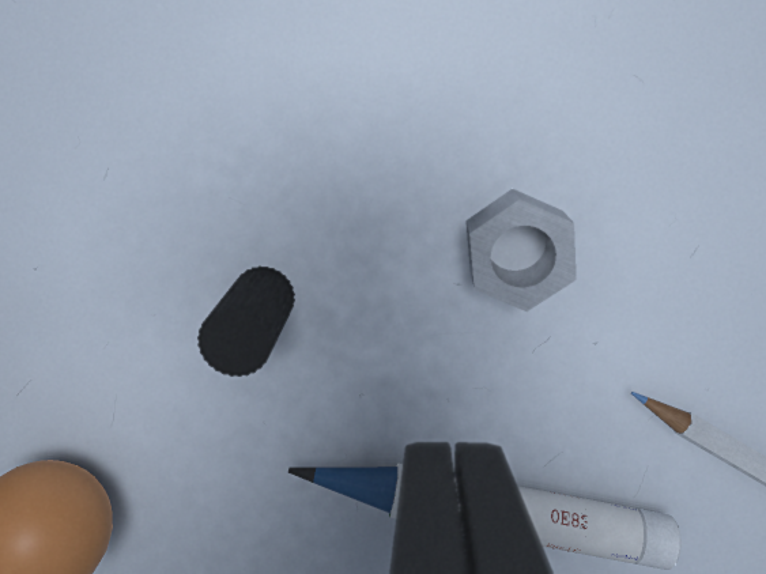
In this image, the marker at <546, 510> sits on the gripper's right.
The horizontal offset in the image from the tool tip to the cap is 4.4 cm left.
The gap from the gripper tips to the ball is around 12.7 cm.
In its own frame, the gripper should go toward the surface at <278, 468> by 4.5 cm left and 6.0 cm down.
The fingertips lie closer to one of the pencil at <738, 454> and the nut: the nut.
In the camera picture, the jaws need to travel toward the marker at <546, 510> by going down.
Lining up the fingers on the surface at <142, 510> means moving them 8.9 cm left and 7.7 cm down.
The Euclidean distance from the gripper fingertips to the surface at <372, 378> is 8.6 cm.
